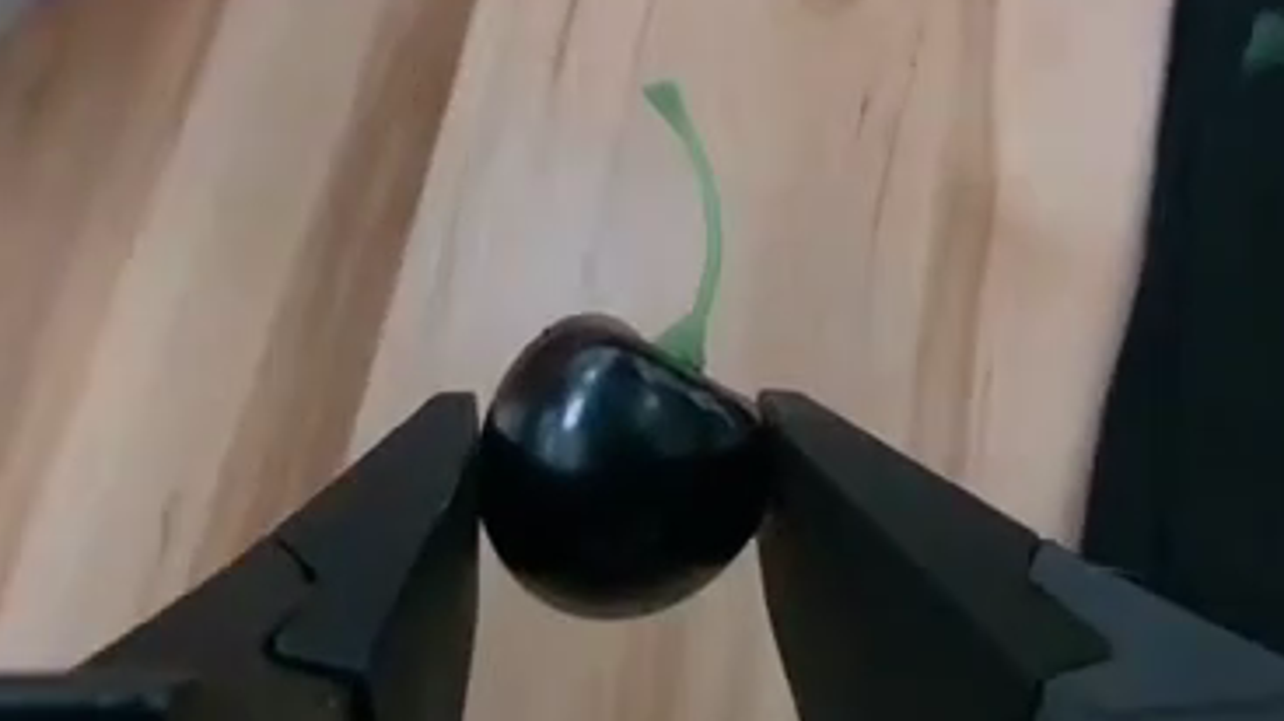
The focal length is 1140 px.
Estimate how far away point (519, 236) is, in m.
0.195
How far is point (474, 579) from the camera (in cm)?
9.5
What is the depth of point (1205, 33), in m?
0.213
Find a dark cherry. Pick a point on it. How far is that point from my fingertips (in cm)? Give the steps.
Where the fingertips would meet: pixel (636, 453), depth ≈ 11.0 cm
Dark cherry: pixel (621, 449), depth ≈ 9.3 cm
Ahead = object depth - fingertip depth = 9.3 - 11.0 = -1.7 cm
Right of the fingertips ≈ -0.3 cm
Down from the fingertips ≈ -0.3 cm
Distance = sqrt(ahead^2 + right^2 + down^2) = sqrt((-1.7)^2 + (-0.3)^2 + (-0.3)^2) = 1.8 cm
